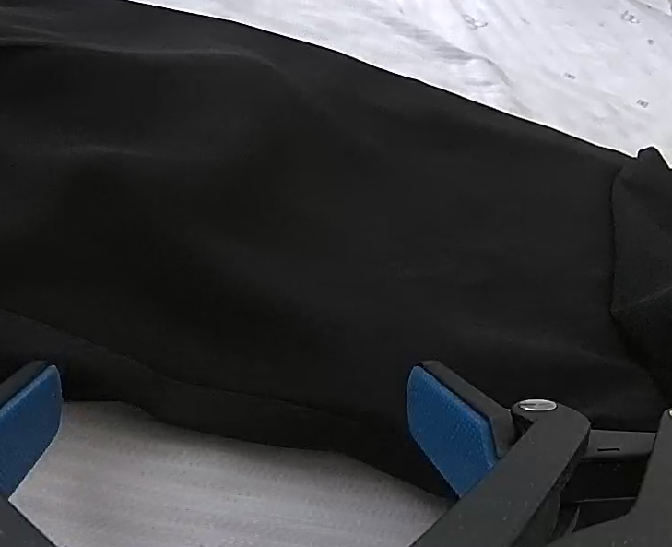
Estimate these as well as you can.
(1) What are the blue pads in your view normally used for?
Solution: They are normally used to grip objects without slipping.
(2) What is the range offset of point [310, 71] behind point [247, 269]? I need it in centimetres.
Solution: 13.0 cm
(3) What's the distance from my viewpoint to point [109, 329]? I need it in centimetres.
Solution: 18.4 cm
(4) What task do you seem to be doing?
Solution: Handling or folding a garment
(5) From the viewpoint of this shot, is the spot located at [149, 213] under 30 cm away?
Solution: yes
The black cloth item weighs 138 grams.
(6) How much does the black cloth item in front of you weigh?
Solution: It weighs 138 grams.
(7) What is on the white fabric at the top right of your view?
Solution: Small, faint grey printed motifs
(8) In this photo, does point [179, 279] lie less than 10 cm from the point the shot was taken from?
Solution: no
